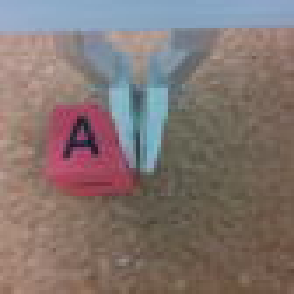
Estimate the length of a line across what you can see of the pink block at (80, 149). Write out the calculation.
Real size: about 2.9 cm
Endpoints: (52, 153), (118, 146)
Apparent size = sqrt((118 - 52)^2 + (153 - 146)^2) = 66 px
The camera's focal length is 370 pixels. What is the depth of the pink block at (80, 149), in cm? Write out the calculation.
Distance from the camera = focal length * real size / apparent size = 370 * 2.9 / 66 = 16.3 cm
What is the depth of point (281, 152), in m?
0.200
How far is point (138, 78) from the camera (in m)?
0.227
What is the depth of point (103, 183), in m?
0.174
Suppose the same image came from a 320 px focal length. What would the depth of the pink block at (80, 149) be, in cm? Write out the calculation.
Distance from the camera = focal length * real size / apparent size = 320 * 2.9 / 66 = 14.1 cm
